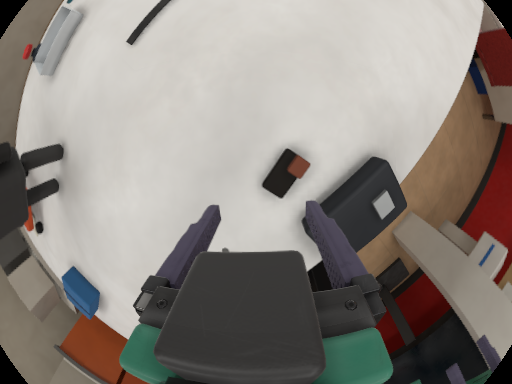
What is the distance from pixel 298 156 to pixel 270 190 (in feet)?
0.278

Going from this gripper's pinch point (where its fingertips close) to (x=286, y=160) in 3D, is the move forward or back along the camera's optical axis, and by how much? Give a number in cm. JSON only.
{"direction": "forward", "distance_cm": 15.3}

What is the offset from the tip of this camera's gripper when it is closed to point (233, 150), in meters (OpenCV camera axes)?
(-0.050, -0.098, 0.173)

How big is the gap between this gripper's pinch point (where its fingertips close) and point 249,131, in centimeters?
20.8

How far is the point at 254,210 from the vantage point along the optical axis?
381mm

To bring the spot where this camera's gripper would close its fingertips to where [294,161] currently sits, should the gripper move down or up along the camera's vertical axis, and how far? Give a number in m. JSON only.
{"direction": "up", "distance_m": 0.071}

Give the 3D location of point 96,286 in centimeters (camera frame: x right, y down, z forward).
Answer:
(-83.4, 49.4, 57.9)

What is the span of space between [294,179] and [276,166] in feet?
0.139

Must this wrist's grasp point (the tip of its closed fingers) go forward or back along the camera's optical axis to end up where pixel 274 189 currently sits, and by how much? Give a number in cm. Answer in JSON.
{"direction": "forward", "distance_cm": 17.3}

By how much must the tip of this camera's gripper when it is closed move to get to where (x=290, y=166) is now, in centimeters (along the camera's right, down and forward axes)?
(5.4, -6.2, 14.1)

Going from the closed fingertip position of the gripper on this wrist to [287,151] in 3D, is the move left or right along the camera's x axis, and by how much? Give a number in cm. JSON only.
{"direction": "right", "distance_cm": 5.1}

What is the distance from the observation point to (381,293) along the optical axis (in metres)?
1.350

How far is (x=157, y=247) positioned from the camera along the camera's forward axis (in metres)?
0.434

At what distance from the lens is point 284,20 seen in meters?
0.242

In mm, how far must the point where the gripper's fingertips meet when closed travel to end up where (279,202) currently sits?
210

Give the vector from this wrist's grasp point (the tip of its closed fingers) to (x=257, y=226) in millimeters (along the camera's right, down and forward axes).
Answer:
(-3, 59, 226)

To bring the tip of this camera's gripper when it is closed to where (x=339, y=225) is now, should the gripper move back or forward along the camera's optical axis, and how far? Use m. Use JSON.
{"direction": "forward", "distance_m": 0.151}

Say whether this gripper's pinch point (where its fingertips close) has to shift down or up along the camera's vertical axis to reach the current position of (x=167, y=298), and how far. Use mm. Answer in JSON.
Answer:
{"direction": "down", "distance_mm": 23}

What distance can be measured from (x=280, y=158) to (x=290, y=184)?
0.174ft

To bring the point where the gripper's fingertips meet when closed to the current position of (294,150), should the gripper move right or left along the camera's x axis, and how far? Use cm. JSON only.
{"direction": "right", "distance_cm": 6.8}
